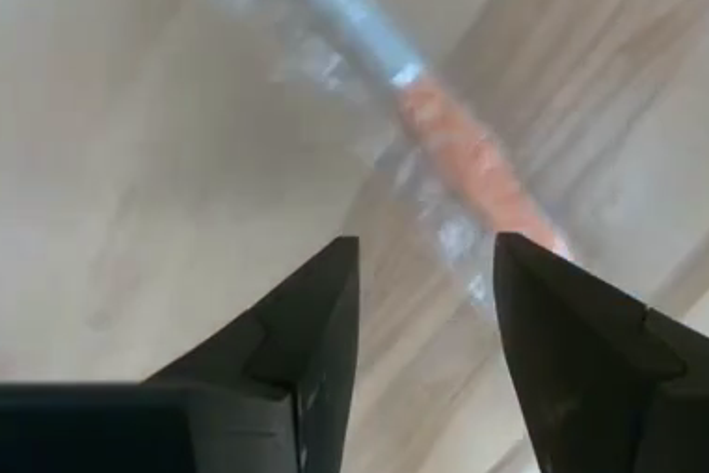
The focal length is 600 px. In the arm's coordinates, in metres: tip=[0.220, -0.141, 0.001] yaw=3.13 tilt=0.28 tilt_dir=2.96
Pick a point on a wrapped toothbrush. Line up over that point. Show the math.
Wrapped toothbrush: pixel (393, 110)
Where the gripper would land: (405, 217)
Gap right in the image ~ -0.002 m
Gap up in the image ~ 0.024 m
Image right, in the arm's axes = (cos(yaw), sin(yaw)) = (cos(3.13), sin(3.13)) = (-1.000, 0.012)
Image up, in the arm's axes = (-sin(yaw), cos(yaw)) = (-0.012, -1.000)
Move = gap right * image right + gap up * image up = -0.002 * (-1.000, 0.012) + 0.024 * (-0.012, -1.000) = (0.002, -0.024) m
Target = tip + move = (0.220, -0.141) + (0.002, -0.024) = (0.222, -0.165) m
Distance to move = sqrt(0.002**2 + (-0.024)**2) = 0.024 m
Lined up already (within 0.02 m)? 0.024 >= 0.02, so no
